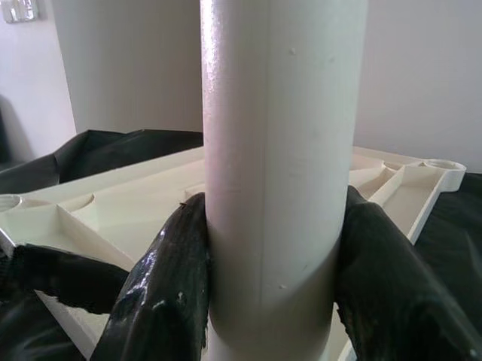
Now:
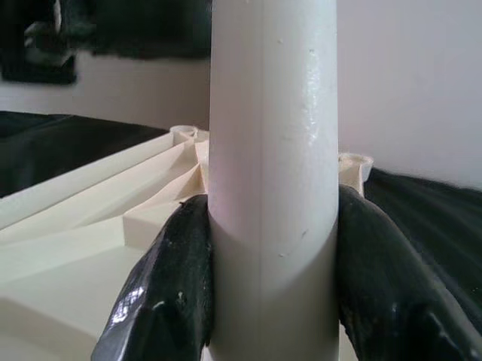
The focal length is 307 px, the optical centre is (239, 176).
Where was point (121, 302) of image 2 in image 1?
on the gripper
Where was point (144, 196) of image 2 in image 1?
hidden
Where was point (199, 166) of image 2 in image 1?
hidden
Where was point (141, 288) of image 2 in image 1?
on the gripper
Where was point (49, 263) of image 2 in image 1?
hidden
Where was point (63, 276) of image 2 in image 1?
hidden
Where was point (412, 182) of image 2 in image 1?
out of view
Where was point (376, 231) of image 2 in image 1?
on the gripper
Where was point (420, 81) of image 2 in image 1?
out of view
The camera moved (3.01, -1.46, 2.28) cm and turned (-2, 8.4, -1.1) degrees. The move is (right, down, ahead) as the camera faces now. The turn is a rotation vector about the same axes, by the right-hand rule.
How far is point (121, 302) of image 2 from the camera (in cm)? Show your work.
Match in image 1: it moves with the camera, so can't triangulate
Depth: about 6.0 cm
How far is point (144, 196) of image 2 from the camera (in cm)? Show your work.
Match in image 1: hidden, so can't triangulate
Depth: about 36.7 cm
